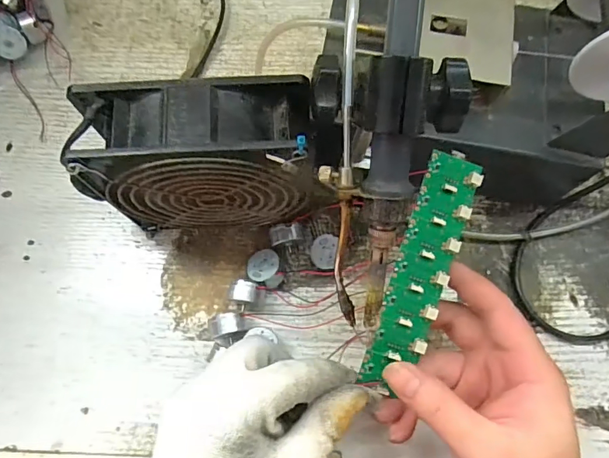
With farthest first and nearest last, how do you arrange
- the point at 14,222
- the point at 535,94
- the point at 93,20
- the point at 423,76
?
the point at 93,20
the point at 14,222
the point at 535,94
the point at 423,76

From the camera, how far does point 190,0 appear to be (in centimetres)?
37.8

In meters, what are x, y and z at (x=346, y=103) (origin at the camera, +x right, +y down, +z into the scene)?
(0.019, -0.056, 0.198)

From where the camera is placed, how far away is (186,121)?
210mm

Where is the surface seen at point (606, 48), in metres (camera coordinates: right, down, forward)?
(0.160, -0.095, 0.234)

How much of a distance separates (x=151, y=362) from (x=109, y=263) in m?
0.08

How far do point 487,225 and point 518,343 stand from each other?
11.5cm

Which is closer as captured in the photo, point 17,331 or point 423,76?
point 423,76

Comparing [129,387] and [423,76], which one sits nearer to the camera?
[423,76]

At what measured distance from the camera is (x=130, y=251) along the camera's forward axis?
12.32 inches

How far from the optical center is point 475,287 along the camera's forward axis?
245 mm

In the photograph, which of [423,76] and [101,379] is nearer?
[423,76]

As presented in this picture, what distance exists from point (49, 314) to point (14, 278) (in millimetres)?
36

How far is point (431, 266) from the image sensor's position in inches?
9.85

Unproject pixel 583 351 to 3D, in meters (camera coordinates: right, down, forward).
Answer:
(0.188, 0.082, 0.297)

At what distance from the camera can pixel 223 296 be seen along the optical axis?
1.003 feet

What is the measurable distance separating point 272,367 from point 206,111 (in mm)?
132

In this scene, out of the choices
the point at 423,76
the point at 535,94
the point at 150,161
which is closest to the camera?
the point at 423,76

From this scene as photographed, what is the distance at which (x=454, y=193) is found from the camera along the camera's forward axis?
25.1 centimetres

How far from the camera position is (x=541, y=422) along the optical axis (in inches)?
8.27

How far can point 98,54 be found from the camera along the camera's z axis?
36.0 centimetres

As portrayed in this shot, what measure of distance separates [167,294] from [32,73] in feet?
0.69

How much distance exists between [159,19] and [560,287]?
0.38 m
